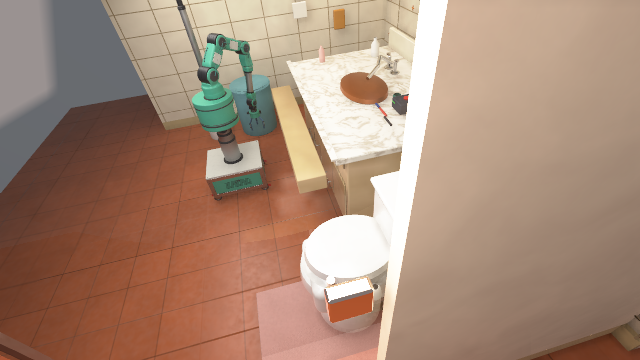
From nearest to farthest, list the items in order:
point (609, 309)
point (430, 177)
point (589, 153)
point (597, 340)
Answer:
1. point (430, 177)
2. point (589, 153)
3. point (609, 309)
4. point (597, 340)

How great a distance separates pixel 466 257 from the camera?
742 millimetres

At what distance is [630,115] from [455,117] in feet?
1.22

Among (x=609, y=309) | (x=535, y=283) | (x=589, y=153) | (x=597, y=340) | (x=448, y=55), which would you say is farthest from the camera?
(x=597, y=340)

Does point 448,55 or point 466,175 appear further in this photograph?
point 466,175

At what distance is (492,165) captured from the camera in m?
0.54

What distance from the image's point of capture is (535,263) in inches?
34.28

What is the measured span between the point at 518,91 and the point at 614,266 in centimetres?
106.6

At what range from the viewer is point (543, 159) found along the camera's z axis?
56.1 centimetres

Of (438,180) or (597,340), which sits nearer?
(438,180)

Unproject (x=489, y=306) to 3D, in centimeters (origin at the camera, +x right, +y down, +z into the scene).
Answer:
(57.4, 42.9, 101.3)

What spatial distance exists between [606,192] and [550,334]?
1190 mm

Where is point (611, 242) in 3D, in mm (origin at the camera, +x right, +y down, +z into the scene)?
(885, 190, 908)

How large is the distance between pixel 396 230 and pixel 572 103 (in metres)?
0.38

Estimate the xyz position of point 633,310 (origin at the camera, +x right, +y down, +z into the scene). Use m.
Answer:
(1.681, 0.700, 1.603)

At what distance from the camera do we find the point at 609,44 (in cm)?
42.6

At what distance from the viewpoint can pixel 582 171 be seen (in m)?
0.62

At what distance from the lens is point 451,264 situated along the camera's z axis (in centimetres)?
74.7

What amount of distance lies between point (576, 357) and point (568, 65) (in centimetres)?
216.0

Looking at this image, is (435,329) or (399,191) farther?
(435,329)

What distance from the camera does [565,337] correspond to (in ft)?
5.34

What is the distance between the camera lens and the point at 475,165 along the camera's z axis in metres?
0.53

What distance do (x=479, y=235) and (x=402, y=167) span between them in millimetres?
291
